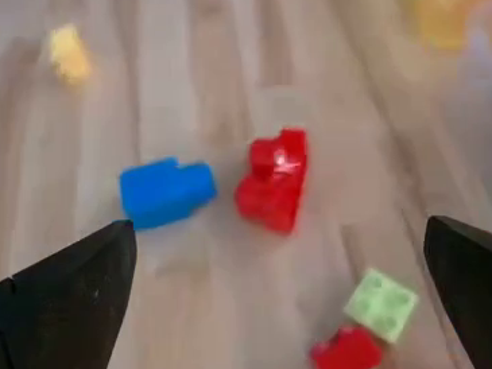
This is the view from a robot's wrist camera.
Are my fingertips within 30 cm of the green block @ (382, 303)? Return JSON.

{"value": true}

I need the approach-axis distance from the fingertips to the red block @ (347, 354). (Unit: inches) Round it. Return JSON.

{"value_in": 3}

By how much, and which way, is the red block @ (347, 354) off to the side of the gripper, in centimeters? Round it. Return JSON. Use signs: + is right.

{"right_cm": 4}

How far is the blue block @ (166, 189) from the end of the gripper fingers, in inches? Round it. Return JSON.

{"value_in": 7}

